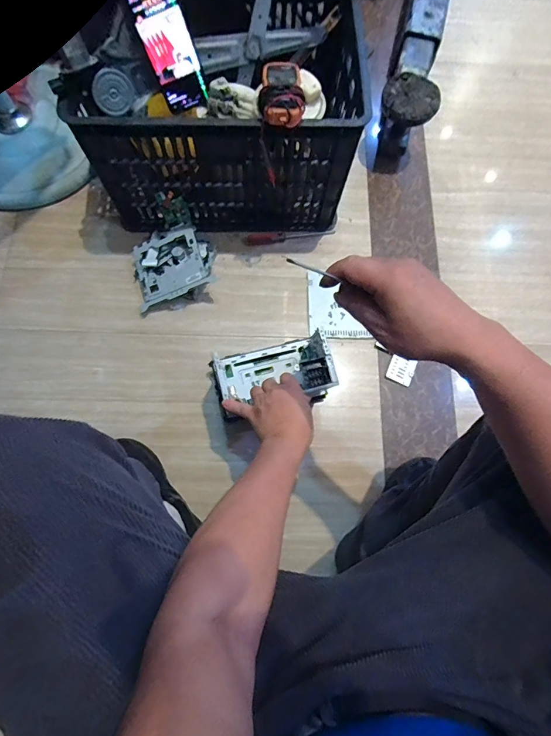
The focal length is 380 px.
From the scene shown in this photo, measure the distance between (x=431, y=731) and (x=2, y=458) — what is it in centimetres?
37.4

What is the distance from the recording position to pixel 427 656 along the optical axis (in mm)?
325

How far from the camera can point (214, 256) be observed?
83.9 centimetres

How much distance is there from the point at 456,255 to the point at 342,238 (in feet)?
0.868

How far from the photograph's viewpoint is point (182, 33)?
0.598 m

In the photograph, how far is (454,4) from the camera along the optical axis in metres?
1.084

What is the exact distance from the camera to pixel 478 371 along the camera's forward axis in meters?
0.299

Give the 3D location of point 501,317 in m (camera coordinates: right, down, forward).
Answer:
(0.502, -0.112, 0.848)

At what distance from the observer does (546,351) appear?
0.838m

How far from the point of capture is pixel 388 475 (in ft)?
2.395

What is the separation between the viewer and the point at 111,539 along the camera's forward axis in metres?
0.295

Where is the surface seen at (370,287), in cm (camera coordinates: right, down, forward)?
(7.9, -6.7, 31.8)

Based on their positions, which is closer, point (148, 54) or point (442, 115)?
point (148, 54)

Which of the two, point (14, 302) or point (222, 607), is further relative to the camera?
point (14, 302)

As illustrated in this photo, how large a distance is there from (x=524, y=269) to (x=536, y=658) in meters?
0.822

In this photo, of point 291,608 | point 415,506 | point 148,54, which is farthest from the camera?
point 148,54

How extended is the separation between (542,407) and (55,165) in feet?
3.459

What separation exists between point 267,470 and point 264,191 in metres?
0.574

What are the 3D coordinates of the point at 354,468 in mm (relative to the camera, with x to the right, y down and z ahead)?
(153, 193, 740)

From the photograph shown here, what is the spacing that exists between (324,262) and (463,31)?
0.870 meters

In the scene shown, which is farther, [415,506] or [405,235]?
[405,235]

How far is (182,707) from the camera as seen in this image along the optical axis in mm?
207

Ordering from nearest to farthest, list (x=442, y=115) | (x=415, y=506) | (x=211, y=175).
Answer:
1. (x=415, y=506)
2. (x=211, y=175)
3. (x=442, y=115)
